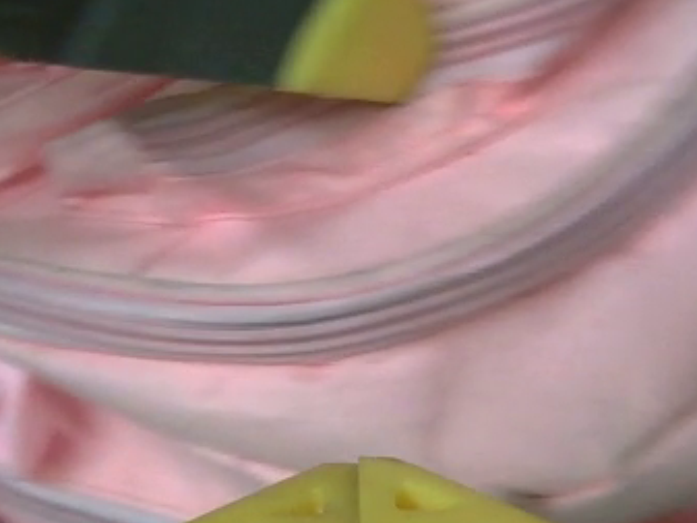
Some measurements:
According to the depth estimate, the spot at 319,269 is 6.0 in from the camera.
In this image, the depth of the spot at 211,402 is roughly 6.6 in.
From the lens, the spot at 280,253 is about 6.3 in away.
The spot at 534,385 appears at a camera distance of 5.8 in.
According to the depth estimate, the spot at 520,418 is 5.8 in from the camera.
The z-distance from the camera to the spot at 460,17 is 6.3 in.
